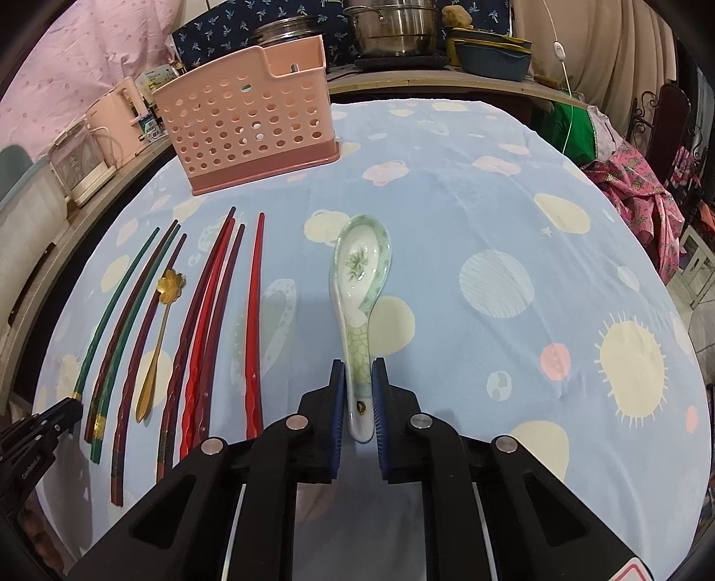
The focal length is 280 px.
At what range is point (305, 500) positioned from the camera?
0.096 metres

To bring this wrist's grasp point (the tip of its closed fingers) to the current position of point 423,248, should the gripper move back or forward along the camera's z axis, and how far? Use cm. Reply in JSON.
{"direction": "forward", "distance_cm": 3.9}

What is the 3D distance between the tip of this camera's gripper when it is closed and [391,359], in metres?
0.017

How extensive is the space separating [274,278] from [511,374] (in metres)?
0.148

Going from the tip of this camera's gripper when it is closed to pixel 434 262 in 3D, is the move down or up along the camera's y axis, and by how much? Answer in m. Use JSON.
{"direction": "up", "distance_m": 0.059}

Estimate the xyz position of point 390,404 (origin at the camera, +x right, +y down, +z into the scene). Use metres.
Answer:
(0.010, 0.035, 0.088)

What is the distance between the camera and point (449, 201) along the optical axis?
0.633 ft

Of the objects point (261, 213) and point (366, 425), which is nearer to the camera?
point (366, 425)

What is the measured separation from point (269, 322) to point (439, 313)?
0.310 feet

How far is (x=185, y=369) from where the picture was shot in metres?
0.140

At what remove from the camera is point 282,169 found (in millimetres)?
264

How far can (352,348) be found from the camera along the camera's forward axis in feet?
0.430

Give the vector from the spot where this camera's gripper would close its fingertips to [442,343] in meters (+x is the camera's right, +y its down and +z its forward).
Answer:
(0.039, -0.016, 0.002)

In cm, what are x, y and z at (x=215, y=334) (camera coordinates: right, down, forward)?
(-8.7, 2.1, 15.1)

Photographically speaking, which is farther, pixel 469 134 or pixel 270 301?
pixel 469 134

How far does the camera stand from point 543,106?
525mm

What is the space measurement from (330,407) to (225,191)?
27.2 centimetres

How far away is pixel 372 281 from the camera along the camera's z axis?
0.149m

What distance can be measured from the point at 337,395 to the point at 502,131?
1.261ft

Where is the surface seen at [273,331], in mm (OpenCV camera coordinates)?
(-48, 17, 149)

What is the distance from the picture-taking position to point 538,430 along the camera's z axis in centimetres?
9.6

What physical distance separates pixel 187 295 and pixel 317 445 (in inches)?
6.48

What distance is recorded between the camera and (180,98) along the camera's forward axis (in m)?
0.180

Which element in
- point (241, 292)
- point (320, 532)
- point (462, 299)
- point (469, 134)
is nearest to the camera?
point (320, 532)

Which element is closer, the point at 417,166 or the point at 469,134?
the point at 417,166

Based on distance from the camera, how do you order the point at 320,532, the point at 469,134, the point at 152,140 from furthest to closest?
1. the point at 152,140
2. the point at 469,134
3. the point at 320,532

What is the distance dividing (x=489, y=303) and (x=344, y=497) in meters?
0.120
